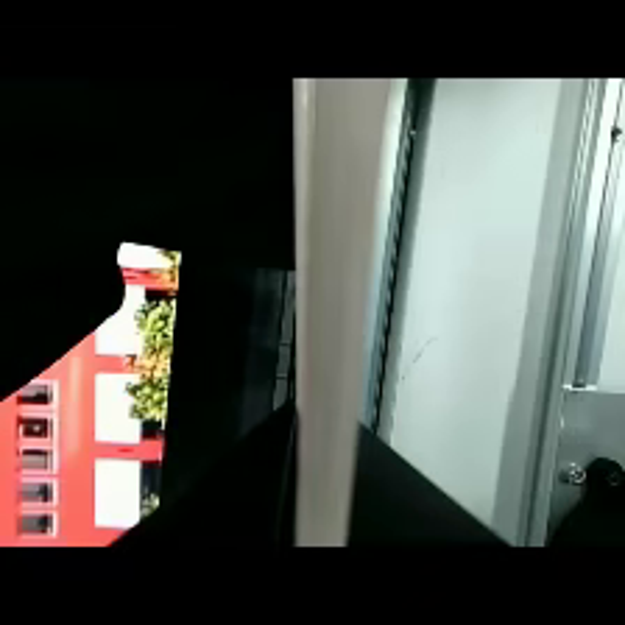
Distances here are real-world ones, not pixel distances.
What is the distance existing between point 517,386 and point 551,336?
0.096 ft

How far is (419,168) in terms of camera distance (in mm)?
297

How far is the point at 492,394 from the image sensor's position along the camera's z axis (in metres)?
0.324

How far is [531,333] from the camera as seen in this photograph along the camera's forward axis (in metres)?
0.322

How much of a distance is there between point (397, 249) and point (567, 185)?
8.5cm

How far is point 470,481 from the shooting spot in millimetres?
330

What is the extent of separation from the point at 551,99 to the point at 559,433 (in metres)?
0.160

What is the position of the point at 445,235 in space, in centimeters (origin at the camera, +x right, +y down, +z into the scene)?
(6.9, -4.0, 30.3)

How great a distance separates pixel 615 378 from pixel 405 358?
0.114 meters

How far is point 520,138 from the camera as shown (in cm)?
30.0

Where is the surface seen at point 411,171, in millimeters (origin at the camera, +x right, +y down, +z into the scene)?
(53, -67, 297)

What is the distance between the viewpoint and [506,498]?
13.20 inches

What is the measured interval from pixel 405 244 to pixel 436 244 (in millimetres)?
14

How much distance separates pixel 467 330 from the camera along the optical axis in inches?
12.40

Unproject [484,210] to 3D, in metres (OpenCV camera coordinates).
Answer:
(0.087, -0.051, 0.303)

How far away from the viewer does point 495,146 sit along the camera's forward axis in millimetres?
299

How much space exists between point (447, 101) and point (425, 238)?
0.196 feet

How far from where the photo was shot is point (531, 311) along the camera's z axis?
1.047 feet
